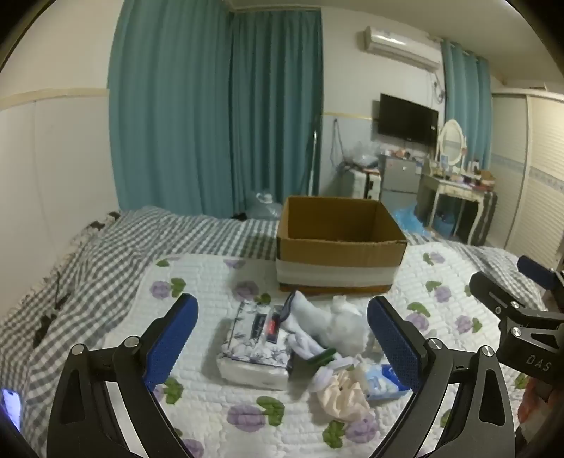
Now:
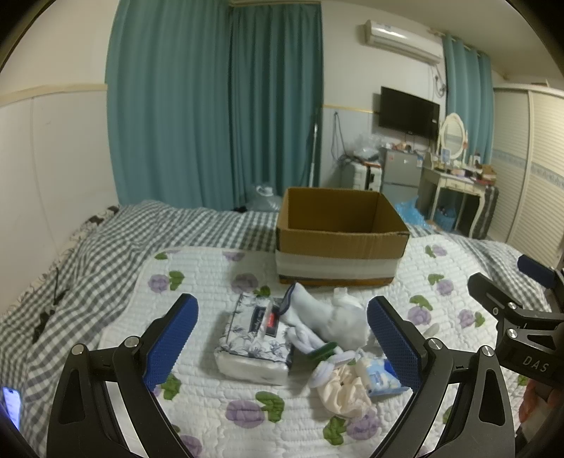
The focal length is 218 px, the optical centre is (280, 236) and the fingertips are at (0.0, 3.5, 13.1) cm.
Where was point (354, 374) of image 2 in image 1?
[353, 379]
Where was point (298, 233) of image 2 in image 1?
[298, 242]
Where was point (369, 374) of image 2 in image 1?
[367, 379]
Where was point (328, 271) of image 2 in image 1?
[328, 279]
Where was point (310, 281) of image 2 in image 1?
[310, 289]
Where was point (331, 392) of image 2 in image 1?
[330, 396]
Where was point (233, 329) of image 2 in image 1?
[235, 335]
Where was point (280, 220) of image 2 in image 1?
[280, 229]
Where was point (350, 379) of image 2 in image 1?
[348, 384]
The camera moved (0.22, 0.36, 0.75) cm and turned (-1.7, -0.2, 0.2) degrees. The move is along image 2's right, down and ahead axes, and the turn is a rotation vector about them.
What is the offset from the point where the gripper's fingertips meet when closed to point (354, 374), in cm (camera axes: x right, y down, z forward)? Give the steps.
Same point in image 1: (353, 379)
Lens distortion: too large to triangulate
Depth by eye ≈ 21.3 cm
Right of the camera ≈ 8.9 cm
Down from the camera ≈ 16.6 cm
From the fingertips = (right, down, depth) − fingertips = (8.9, 16.6, 21.3) − (0.0, 3.5, 13.1) = (8.9, 13.1, 8.2) cm
Would the fingertips close on that exact spot? no
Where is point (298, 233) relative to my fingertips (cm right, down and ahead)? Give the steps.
Same point in image 1: (298, 242)
Lens distortion: small
With the camera's turn undone = (298, 242) rotated by (1.7, 0.2, -0.2) degrees = (299, 235)
Parallax in y = 235 − 233 = 2 px, too small to triangulate
Depth by eye ≈ 31.5 cm
Right of the camera = (x − centre x) × depth / focal length = (298 − 280) × 31.5 / 218 = 2.6 cm
Down from the camera = (y − centre y) × depth / focal length = (233 − 236) × 31.5 / 218 = -0.4 cm
From the fingertips = (right, down, depth) − fingertips = (2.6, -0.4, 31.5) − (0.0, 3.5, 13.1) = (2.6, -3.9, 18.4) cm
Would the fingertips close on that exact spot? no
